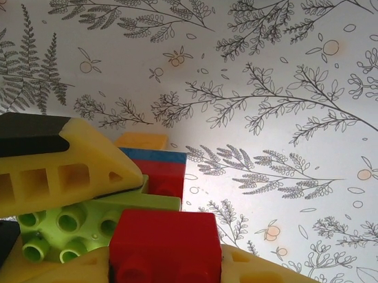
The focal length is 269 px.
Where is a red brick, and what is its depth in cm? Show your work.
Position in the image: (165, 258)
Opposite edges: (111, 266), (220, 266)
Size in pixels = 220 - 111 = 109 px
Actual size ≈ 3.1 cm
Depth = focal length * actual size / size in pixels = 269 * 3.1 / 109 = 7.7 cm
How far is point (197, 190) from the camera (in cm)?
20.5
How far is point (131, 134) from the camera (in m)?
0.195
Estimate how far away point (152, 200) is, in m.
0.101
